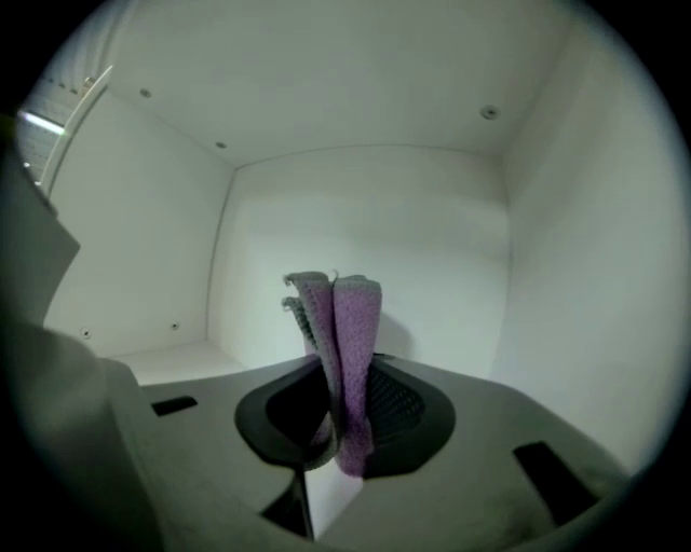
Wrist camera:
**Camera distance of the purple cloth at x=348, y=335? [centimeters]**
It's 8.9 centimeters away.

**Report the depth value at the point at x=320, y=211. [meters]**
The camera is 0.174 meters from the point at x=320, y=211.

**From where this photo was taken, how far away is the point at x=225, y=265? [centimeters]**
I'd estimate 21.7 centimeters.

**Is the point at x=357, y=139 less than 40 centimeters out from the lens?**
Yes

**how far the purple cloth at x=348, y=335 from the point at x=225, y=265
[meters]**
0.232 meters or so.

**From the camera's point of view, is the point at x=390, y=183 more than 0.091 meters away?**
Yes

